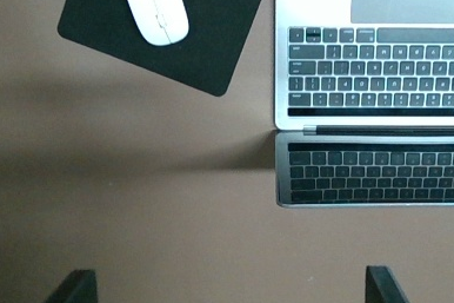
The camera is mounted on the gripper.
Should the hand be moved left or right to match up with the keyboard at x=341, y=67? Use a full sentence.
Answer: Relative to the end effector, the keyboard at x=341, y=67 falls on the right.
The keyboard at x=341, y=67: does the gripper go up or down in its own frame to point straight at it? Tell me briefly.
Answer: Go up.
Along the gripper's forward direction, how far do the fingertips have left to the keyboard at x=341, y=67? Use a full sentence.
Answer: The along-axis distance from the fingertips to the keyboard at x=341, y=67 works out to 14.4in.
